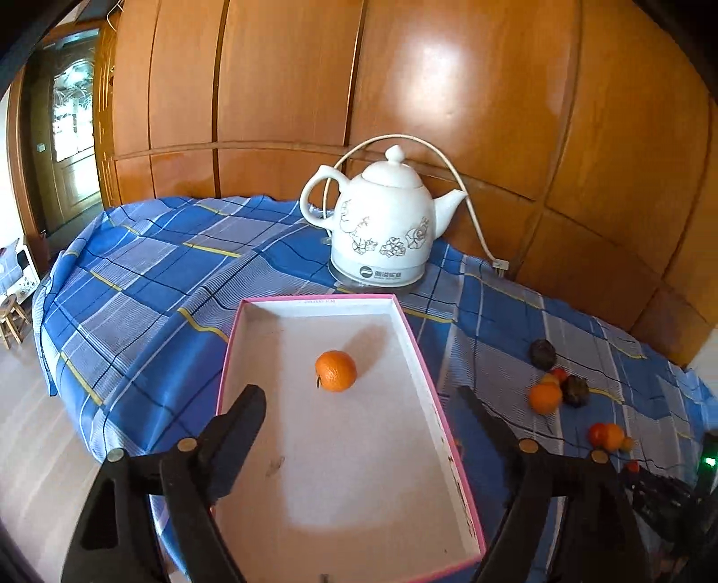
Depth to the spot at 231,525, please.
Relative to the camera, the spot at 231,525 sits at a depth of 14.6 centimetres.
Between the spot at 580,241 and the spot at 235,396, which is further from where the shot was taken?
Of the spot at 235,396 and the spot at 580,241, the one farther from the camera is the spot at 580,241.
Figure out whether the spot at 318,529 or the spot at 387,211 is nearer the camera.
Checking the spot at 387,211 against the spot at 318,529, the one with less depth is the spot at 318,529.
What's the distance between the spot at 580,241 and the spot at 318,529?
The 3D distance between the spot at 580,241 and the spot at 318,529 comes to 60.2 centimetres.
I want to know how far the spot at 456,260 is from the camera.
In this image, the depth of the spot at 456,260 is roughly 50.1 centimetres.
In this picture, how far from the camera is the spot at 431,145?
Looking through the camera, the spot at 431,145 is about 39.8 centimetres away.
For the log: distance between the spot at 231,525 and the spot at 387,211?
From the spot at 231,525 to the spot at 387,211 it is 36.0 centimetres.
